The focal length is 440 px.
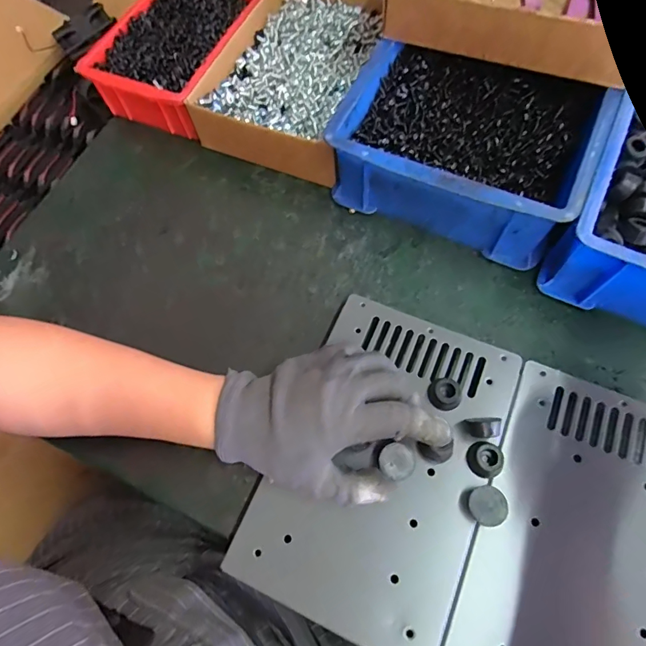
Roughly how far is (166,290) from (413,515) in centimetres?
28.3

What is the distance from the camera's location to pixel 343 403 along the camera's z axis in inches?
10.99

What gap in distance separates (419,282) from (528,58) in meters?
0.204

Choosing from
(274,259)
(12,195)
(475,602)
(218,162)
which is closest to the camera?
(475,602)

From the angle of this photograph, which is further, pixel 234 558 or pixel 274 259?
pixel 274 259

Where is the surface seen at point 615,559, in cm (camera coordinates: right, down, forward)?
(19.6, 15.8, 29.2)

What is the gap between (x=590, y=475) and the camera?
310mm

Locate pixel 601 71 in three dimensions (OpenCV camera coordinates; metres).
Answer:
(0.223, -0.202, 0.350)

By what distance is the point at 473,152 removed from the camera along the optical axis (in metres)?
0.397

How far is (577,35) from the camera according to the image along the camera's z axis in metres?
0.331

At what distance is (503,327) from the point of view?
0.373m

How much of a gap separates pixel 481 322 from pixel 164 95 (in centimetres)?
36.5

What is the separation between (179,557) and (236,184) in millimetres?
359

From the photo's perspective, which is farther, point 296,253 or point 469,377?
point 296,253

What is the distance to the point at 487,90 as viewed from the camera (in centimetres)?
40.9

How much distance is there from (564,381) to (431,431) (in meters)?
0.133

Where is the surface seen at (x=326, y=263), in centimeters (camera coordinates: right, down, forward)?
(0.3, -5.5, 40.6)

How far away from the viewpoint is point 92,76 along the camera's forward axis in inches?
17.40

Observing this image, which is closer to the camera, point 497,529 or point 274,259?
point 497,529

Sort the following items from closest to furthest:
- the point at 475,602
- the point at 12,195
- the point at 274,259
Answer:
the point at 475,602 < the point at 274,259 < the point at 12,195

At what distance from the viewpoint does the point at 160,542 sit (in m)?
0.407

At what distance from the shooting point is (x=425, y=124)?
40.7 centimetres

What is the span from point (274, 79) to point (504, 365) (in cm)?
36.7
